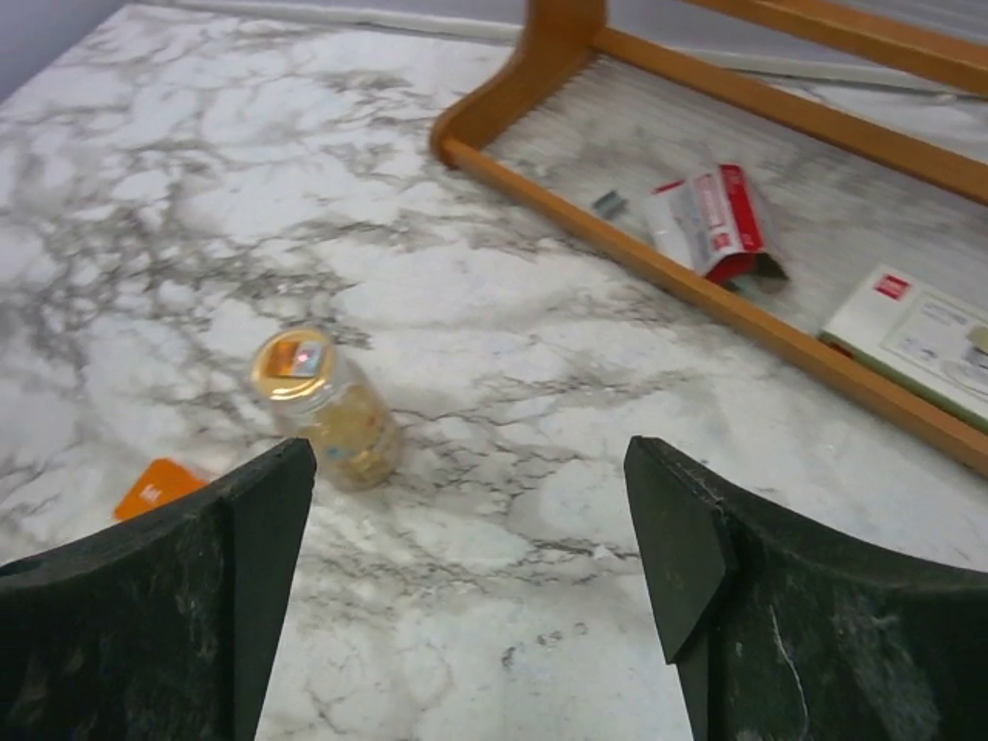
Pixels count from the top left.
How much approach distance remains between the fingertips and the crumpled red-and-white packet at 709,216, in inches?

Approximately 8.0 in.

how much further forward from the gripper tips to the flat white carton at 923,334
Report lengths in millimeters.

The flat white carton at 923,334 is 114 mm ahead.

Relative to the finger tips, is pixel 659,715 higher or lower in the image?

Pixel 659,715 is lower in the image.

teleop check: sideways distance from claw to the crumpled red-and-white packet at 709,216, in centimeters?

It's 13.0 cm to the right.

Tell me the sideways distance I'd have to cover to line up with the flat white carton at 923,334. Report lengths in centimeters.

Looks like 21.4 cm to the right.

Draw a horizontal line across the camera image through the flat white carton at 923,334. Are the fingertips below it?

Yes.

